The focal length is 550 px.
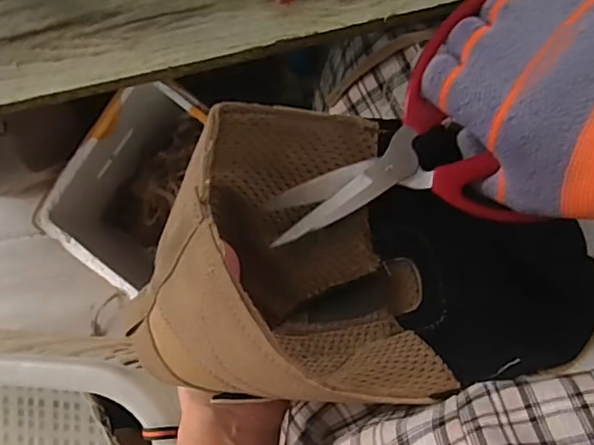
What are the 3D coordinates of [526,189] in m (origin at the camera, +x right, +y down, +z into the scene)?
(0.111, -0.015, 0.256)

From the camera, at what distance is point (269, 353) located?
0.715 ft

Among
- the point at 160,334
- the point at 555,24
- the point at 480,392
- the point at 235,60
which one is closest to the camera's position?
the point at 480,392

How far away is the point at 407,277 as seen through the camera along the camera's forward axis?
0.311m

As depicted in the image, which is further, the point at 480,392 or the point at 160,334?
the point at 160,334

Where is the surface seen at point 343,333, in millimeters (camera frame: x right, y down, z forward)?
(28, 65, 308)

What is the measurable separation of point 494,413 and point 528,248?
0.140m

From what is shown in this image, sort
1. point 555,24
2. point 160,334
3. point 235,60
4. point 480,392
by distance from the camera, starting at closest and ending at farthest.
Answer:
point 480,392 → point 555,24 → point 160,334 → point 235,60

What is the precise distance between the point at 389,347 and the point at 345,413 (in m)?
0.060

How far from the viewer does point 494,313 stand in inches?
11.72

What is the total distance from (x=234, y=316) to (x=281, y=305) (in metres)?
0.113

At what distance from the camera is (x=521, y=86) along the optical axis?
236 millimetres

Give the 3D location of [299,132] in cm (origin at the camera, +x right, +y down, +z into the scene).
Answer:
(0.3, -4.9, 31.7)

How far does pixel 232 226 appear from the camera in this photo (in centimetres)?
33.0

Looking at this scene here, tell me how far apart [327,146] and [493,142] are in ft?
0.324

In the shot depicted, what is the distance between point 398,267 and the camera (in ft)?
1.032

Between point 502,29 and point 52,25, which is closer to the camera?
point 502,29

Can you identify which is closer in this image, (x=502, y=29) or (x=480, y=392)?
(x=480, y=392)

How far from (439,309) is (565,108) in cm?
12.5

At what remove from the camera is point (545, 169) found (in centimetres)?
24.1

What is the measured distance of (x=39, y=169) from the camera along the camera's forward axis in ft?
2.608

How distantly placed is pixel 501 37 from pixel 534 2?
0.019 m

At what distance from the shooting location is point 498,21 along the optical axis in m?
0.253
